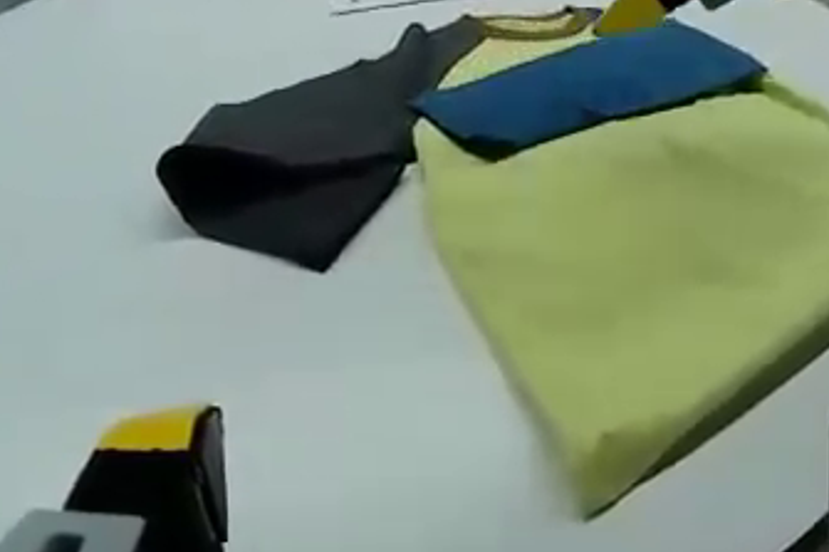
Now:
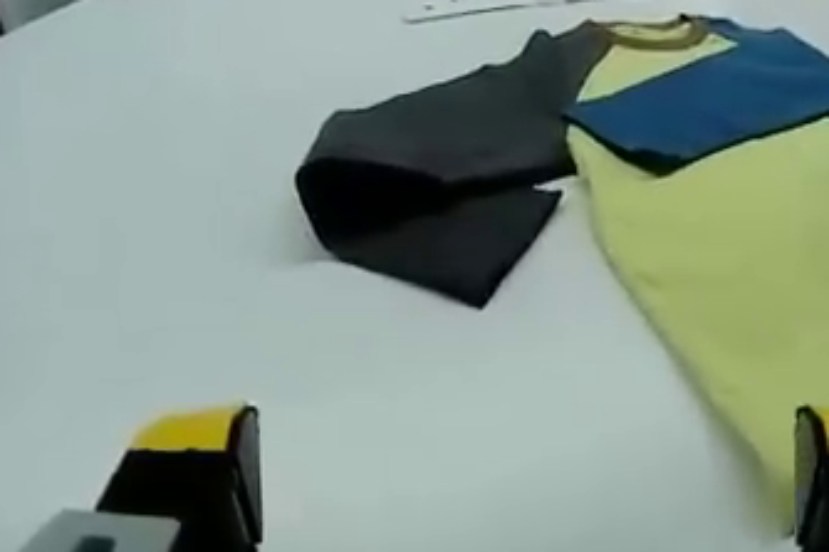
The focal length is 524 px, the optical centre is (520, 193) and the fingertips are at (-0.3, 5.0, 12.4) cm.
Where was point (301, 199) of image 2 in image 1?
[162, 184]
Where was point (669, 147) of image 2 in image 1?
[504, 134]
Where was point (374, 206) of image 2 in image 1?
[229, 189]
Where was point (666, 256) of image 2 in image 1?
[486, 236]
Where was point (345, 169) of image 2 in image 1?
[201, 156]
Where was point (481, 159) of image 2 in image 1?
[329, 147]
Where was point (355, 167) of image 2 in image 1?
[209, 154]
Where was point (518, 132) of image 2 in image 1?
[370, 122]
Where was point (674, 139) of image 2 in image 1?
[511, 126]
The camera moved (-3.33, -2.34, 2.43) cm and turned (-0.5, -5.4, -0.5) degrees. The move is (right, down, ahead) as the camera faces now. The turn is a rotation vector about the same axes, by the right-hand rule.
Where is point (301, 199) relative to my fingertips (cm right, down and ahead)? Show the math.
In image 1: (162, 184)
Lens distortion: too large to triangulate
Depth by eye ≈ 26.0 cm
Right of the camera ≈ -11.6 cm
Down from the camera ≈ 0.3 cm
From the fingertips = (right, down, depth) - fingertips = (-11.6, 0.3, 26.0) - (-0.3, 5.0, 12.4) = (-11.3, -4.7, 13.6) cm
Is that point where the fingertips would close? no
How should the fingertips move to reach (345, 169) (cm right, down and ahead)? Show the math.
In image 1: (201, 156)
Lens distortion: too large to triangulate
Depth by eye ≈ 27.2 cm
Right of the camera ≈ -9.5 cm
Down from the camera ≈ -1.3 cm
From the fingertips = (right, down, depth) - fingertips = (-9.5, -1.3, 27.2) - (-0.3, 5.0, 12.4) = (-9.2, -6.3, 14.8) cm
Is that point where the fingertips would close? no
